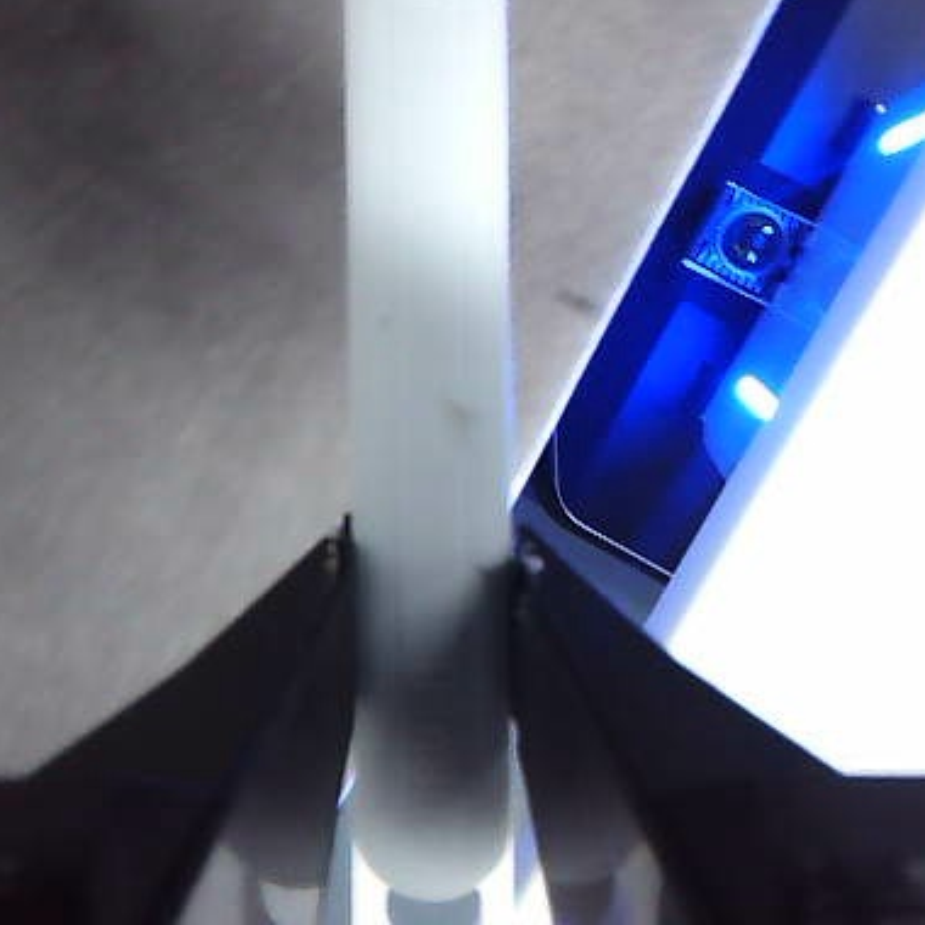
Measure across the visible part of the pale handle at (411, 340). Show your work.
Physical size ~ 1.7 cm
Edge pixels: (350, 340), (511, 340)
Apparent size = 511 - 350 = 161 px
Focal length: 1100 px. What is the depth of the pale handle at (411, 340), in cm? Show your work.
Depth = focal length * physical size / apparent size = 1100 * 1.7 / 161 = 11.6 cm
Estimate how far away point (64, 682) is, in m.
0.266
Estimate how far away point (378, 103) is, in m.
0.113
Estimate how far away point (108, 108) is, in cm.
25.1
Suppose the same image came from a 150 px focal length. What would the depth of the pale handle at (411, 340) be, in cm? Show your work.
Depth = focal length * physical size / apparent size = 150 * 1.7 / 161 = 1.6 cm
